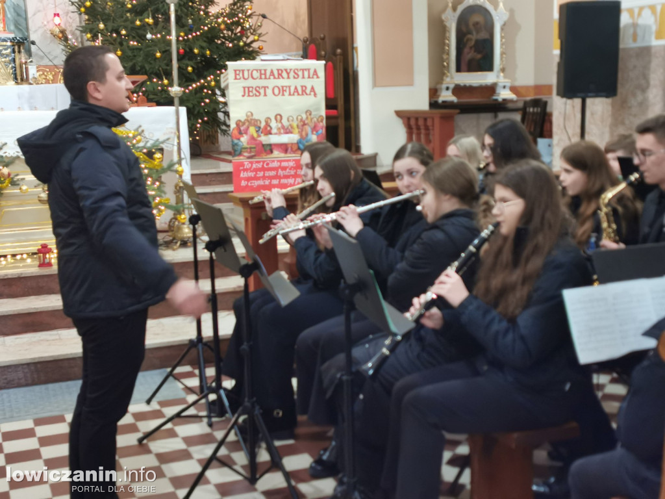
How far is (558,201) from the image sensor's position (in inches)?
93.2

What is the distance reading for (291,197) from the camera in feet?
13.9

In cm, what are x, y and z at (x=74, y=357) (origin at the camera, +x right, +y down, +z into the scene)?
(-141, 59, 423)

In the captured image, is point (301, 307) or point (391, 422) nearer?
point (391, 422)

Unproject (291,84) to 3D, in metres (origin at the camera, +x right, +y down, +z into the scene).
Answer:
(-0.26, -1.06, 4.95)

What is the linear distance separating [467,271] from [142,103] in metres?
4.56

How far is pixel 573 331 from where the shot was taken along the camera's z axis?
1906 mm

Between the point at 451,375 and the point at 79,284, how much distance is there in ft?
4.02

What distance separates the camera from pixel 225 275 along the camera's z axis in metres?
5.26

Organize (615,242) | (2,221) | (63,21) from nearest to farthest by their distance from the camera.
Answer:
(615,242)
(2,221)
(63,21)

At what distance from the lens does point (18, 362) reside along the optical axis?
13.6ft

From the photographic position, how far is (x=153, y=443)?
3443mm

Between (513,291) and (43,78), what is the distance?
17.9 ft

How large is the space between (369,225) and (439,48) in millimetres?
6286

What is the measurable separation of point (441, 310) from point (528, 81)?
302 inches

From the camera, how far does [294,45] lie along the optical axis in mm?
10766

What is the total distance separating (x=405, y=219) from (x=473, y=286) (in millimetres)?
671

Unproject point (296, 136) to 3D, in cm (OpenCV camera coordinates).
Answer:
(-23, -72, 498)

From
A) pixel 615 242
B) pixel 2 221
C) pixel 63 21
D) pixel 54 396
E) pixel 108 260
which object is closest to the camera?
pixel 108 260

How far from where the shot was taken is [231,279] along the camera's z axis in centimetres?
514

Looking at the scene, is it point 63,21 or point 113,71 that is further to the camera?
point 63,21

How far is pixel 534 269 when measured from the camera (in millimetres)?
2285

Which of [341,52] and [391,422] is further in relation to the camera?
[341,52]
